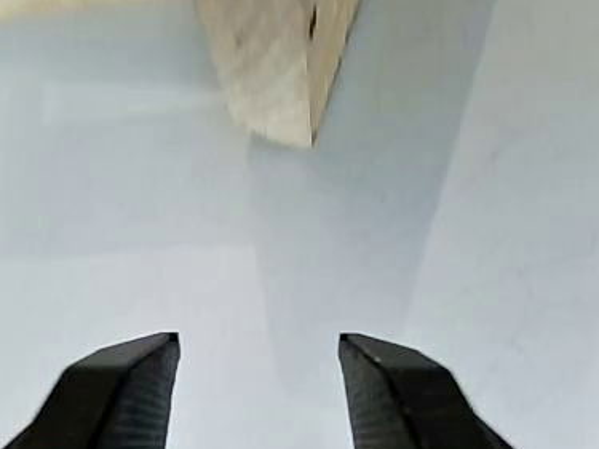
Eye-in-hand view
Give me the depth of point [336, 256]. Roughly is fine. 14 centimetres
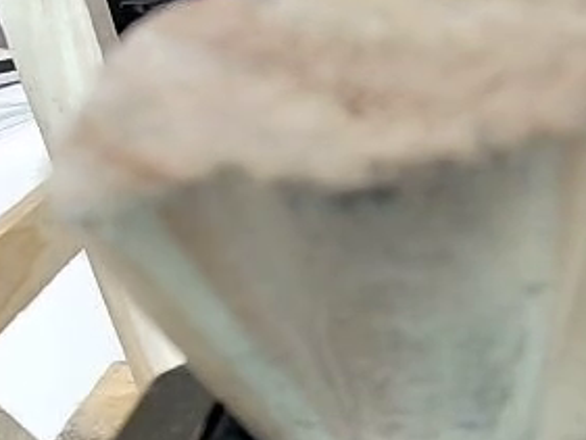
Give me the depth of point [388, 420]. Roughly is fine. 6 centimetres
